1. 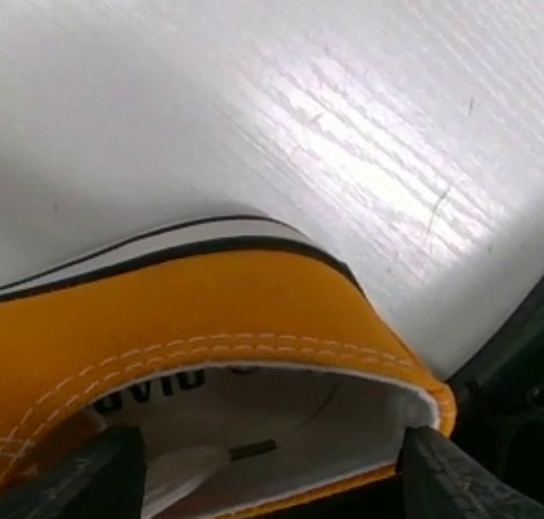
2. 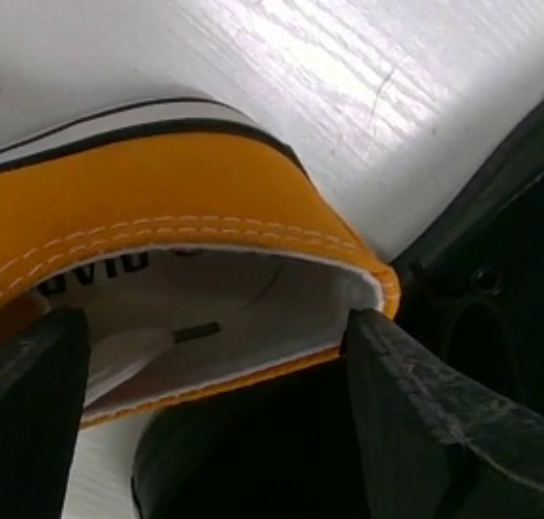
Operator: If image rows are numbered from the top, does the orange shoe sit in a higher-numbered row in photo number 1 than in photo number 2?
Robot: yes
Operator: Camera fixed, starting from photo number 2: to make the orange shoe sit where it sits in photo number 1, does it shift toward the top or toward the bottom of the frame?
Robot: toward the bottom
